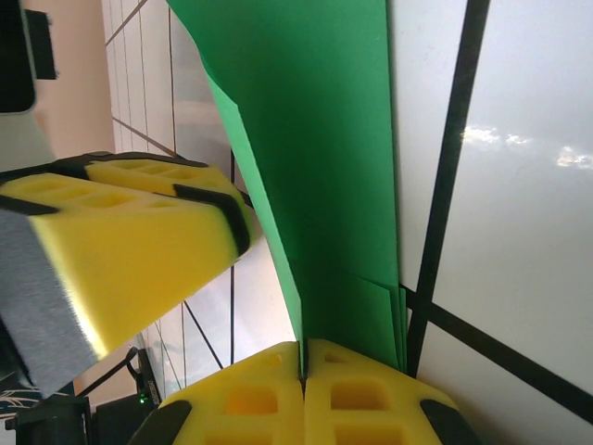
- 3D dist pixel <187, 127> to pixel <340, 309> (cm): 15.1
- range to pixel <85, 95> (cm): 56.3
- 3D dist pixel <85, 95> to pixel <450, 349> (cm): 65.0
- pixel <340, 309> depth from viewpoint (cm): 8.9
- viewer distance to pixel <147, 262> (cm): 8.2
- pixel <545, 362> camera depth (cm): 5.3
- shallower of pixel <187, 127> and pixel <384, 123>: pixel <384, 123>
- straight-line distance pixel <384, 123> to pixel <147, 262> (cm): 5.9
